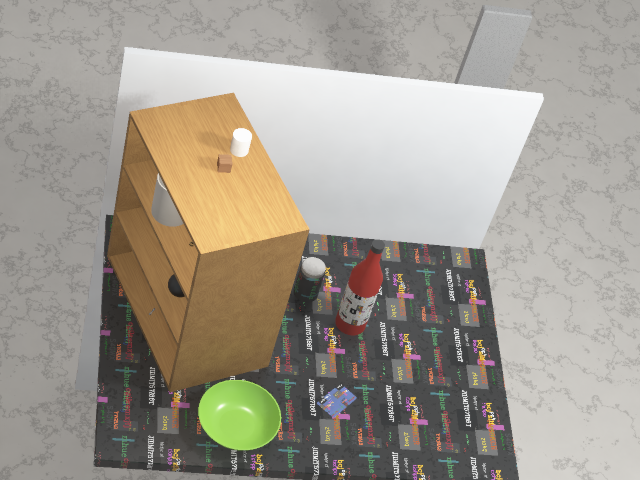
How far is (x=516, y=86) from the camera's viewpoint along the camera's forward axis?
5.812 meters

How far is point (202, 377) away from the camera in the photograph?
3.630 m

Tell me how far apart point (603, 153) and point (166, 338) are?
8.081 ft

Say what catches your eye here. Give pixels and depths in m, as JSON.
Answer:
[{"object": "jar", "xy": [309, 279], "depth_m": 3.797}, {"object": "cube", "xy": [224, 163], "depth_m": 3.382}]

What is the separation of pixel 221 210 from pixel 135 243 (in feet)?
1.295

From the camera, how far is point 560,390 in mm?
4941

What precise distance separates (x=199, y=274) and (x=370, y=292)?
552mm

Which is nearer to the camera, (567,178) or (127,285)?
(127,285)

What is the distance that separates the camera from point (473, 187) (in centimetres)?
399.5

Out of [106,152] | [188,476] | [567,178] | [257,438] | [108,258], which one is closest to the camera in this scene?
[257,438]

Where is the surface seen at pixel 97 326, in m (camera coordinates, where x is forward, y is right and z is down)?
(4.360, -0.612, 0.238)

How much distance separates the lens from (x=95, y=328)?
436.6 cm

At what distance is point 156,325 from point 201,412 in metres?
0.274

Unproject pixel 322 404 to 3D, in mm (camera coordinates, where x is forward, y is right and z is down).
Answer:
(3681, 6, 382)

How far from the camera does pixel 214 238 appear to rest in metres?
3.278

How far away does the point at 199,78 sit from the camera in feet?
11.992

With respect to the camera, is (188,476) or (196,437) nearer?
(196,437)

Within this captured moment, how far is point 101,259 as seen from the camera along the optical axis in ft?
13.579
